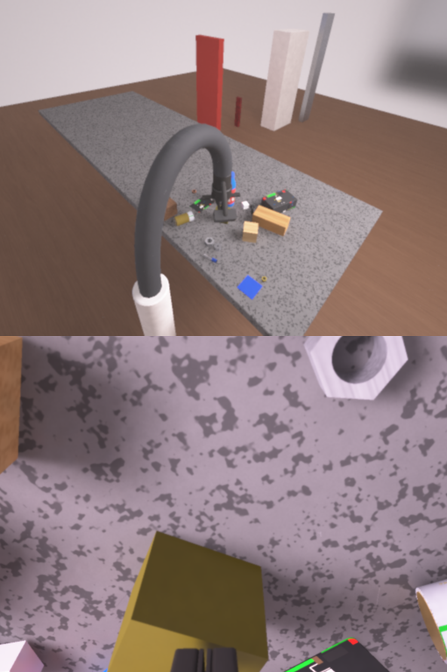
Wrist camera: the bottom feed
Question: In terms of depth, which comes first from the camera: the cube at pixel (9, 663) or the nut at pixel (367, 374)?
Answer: nut

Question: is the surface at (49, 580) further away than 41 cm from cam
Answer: no

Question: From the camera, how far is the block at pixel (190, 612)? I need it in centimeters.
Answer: 14.1

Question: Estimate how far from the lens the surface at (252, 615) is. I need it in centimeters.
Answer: 15.2

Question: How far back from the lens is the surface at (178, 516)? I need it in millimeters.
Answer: 167

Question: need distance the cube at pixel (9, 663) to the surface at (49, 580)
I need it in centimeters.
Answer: 4.7

